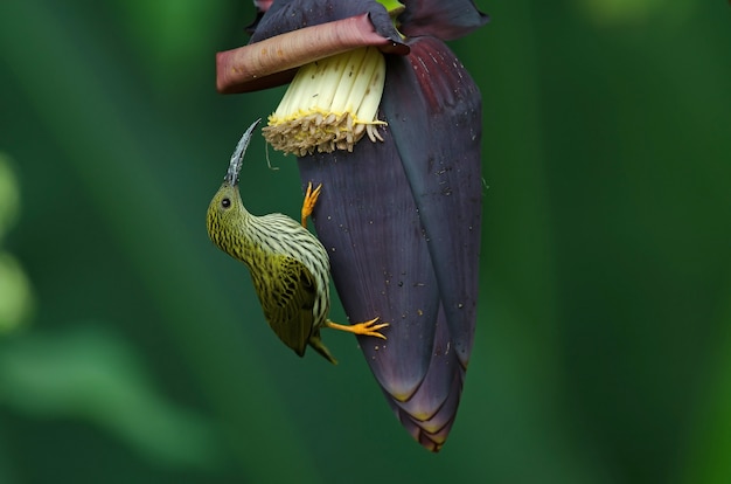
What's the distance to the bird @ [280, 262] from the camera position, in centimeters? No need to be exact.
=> 103
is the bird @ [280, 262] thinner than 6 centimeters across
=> yes
